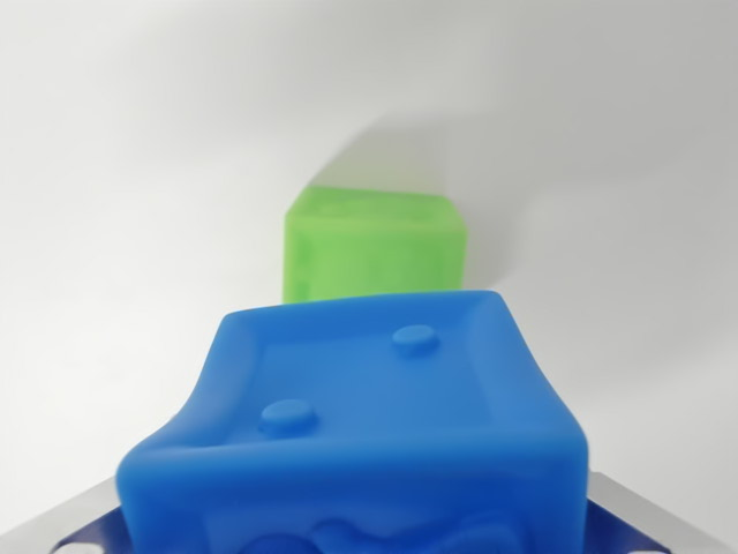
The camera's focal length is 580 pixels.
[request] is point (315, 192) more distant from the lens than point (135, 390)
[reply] Nope.
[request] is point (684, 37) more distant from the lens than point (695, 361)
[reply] Nope.
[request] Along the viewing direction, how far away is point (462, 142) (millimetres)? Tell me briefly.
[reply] Judging by eye, point (462, 142) is 213 millimetres from the camera.
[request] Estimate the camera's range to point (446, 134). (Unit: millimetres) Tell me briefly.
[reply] The range from the camera to point (446, 134) is 213 millimetres.
